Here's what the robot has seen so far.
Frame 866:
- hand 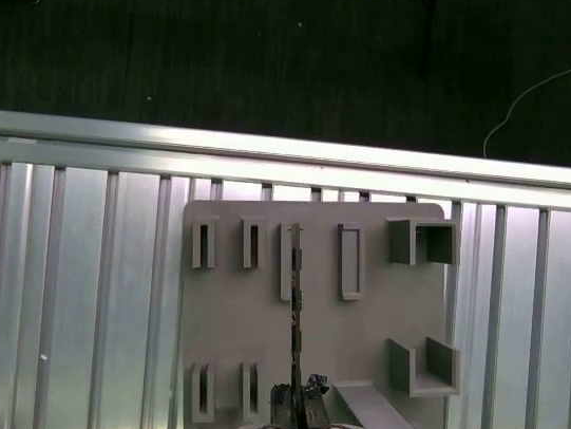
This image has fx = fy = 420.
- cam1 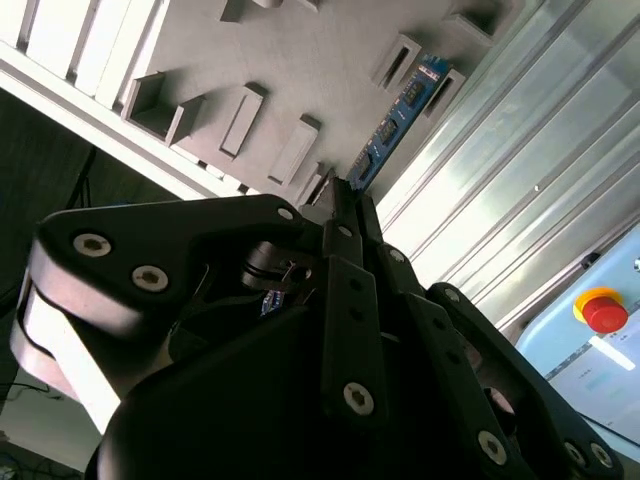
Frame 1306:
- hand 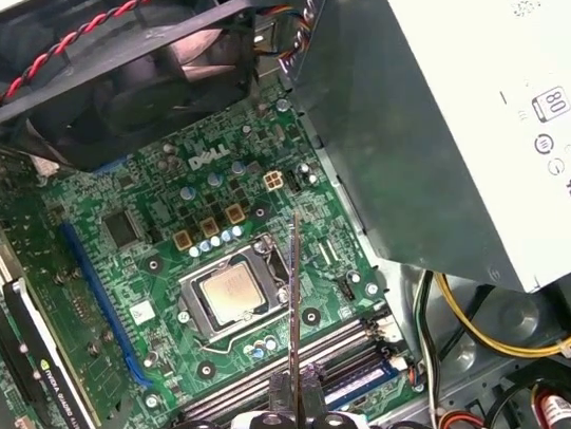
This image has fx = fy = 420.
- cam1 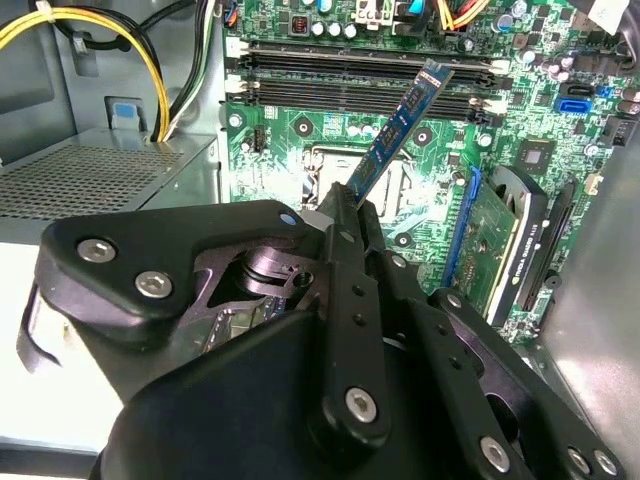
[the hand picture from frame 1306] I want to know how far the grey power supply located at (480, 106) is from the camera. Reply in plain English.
From the lens, the grey power supply located at (480, 106) is about 13.6 centimetres away.
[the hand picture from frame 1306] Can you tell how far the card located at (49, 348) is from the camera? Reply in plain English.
In camera coordinates, the card located at (49, 348) has a depth of 18.6 centimetres.
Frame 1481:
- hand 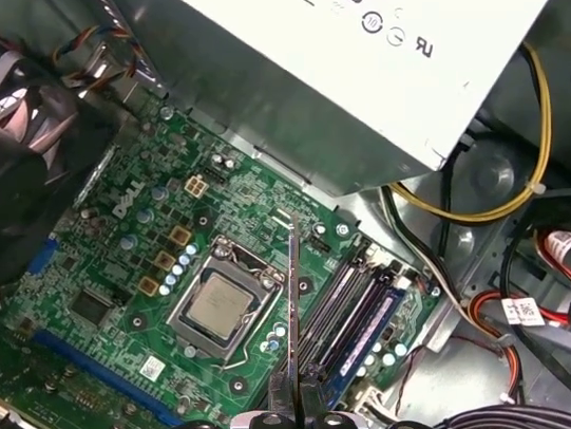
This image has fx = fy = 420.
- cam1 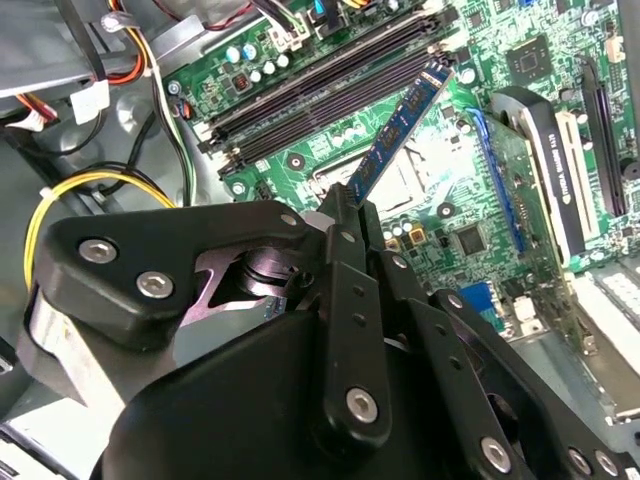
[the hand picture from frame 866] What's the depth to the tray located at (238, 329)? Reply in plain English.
The distance between the lens and the tray located at (238, 329) is 31.7 centimetres.
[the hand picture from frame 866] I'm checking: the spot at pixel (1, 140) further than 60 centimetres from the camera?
no
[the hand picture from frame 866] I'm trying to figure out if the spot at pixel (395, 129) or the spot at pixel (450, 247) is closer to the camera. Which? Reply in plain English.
Looking at the spot at pixel (395, 129) and the spot at pixel (450, 247), the camera sits closer to the spot at pixel (450, 247).
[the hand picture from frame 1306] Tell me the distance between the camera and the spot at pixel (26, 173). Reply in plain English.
The camera is separated from the spot at pixel (26, 173) by 23.6 centimetres.
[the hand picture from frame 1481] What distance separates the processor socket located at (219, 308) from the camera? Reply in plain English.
The camera depth at the processor socket located at (219, 308) is 25.4 centimetres.
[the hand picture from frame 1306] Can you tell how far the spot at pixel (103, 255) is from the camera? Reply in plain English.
The range from the camera to the spot at pixel (103, 255) is 25.8 centimetres.
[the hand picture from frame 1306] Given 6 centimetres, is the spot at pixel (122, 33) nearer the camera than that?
no
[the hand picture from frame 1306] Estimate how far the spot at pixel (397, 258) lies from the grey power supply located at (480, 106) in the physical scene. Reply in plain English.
The real-world distance between the grey power supply located at (480, 106) and the spot at pixel (397, 258) is approximately 12.8 centimetres.
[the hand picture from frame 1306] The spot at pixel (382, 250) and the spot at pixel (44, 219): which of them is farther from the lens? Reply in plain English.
When the spot at pixel (382, 250) and the spot at pixel (44, 219) are compared by camera distance, the farther is the spot at pixel (382, 250).
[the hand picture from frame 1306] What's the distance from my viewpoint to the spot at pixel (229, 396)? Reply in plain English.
The range from the camera to the spot at pixel (229, 396) is 26.1 centimetres.
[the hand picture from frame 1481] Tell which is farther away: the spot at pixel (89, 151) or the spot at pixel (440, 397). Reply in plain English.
Of the pair the spot at pixel (89, 151) and the spot at pixel (440, 397), the one farther out is the spot at pixel (440, 397).
